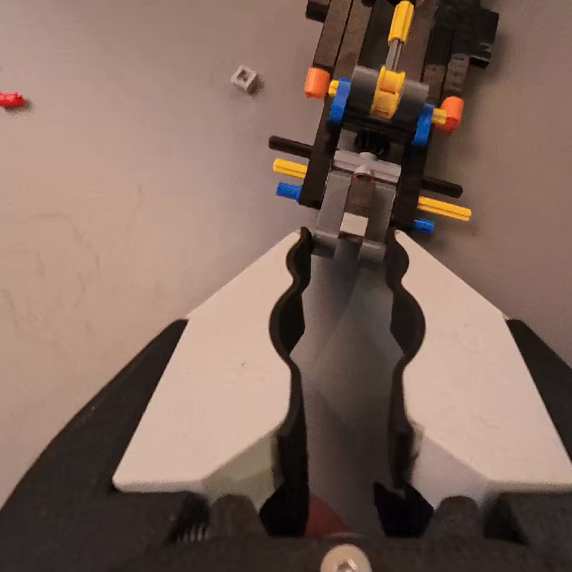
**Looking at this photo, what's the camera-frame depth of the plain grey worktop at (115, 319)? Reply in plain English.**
The distance between the lens and the plain grey worktop at (115, 319) is 17.6 cm.

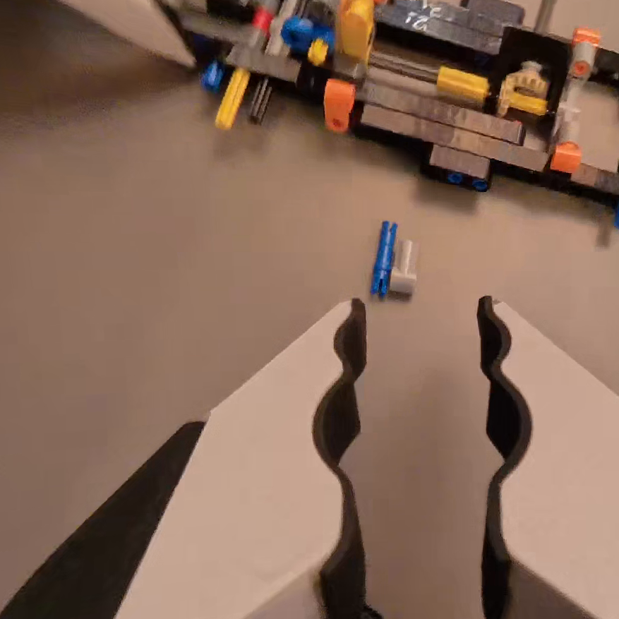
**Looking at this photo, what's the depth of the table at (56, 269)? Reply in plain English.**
The distance between the lens and the table at (56, 269) is 19.0 cm.

